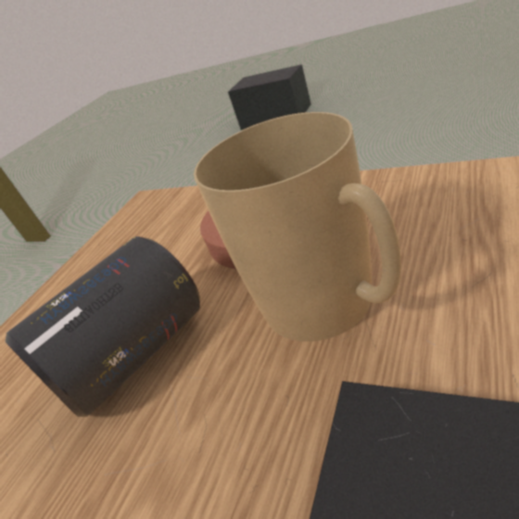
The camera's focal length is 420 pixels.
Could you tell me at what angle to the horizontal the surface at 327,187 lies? about 90 degrees
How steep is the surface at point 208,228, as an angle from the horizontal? about 0 degrees
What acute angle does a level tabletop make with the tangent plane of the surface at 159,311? about 82 degrees
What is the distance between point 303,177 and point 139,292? about 13.6cm
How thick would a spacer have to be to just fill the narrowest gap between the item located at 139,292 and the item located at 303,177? about 3.6cm
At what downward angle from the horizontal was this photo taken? about 35 degrees
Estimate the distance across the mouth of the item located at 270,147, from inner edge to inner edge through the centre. about 8.9cm
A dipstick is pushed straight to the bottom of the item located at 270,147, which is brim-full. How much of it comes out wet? about 11.4cm
